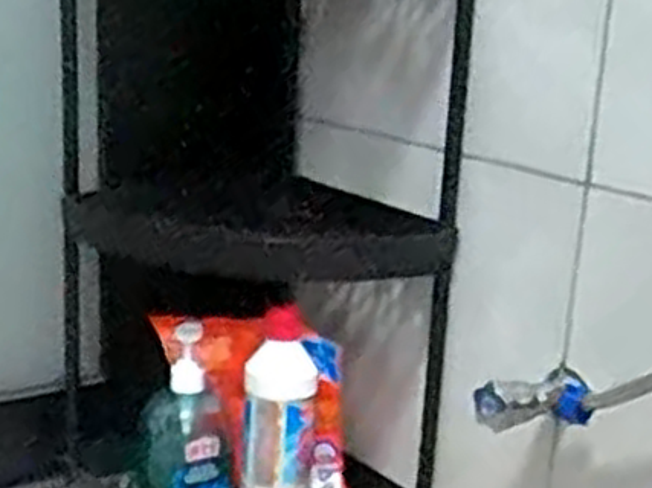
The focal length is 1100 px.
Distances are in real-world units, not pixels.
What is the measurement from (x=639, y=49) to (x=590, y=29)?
0.168 feet

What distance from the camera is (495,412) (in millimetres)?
814

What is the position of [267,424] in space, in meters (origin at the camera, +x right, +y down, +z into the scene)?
(-0.050, 0.156, 0.944)

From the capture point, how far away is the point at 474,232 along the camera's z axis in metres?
0.928

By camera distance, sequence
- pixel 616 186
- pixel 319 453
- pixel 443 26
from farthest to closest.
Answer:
pixel 319 453, pixel 443 26, pixel 616 186

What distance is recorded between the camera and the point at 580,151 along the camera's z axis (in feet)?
2.745

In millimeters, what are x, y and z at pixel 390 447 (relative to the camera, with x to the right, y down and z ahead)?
(59, 189, 1028)

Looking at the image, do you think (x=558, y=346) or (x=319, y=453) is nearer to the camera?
(x=558, y=346)

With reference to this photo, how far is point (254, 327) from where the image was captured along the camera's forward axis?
1017 millimetres

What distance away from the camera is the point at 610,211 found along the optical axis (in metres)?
0.815

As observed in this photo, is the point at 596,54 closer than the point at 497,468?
Yes

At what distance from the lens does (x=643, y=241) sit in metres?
0.792

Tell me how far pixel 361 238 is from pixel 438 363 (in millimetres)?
138

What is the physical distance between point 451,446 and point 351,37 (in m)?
0.377

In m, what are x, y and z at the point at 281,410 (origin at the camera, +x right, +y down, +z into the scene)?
(-0.038, 0.142, 0.933)

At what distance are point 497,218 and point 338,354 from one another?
0.691 feet

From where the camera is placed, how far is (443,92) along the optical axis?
928mm

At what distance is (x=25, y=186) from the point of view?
0.974 meters

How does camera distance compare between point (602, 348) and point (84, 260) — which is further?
point (84, 260)

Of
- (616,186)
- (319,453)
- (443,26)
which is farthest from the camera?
(319,453)

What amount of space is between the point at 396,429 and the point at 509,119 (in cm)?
30.3

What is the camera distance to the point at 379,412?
103.4cm

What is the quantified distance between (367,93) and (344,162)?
0.068 metres
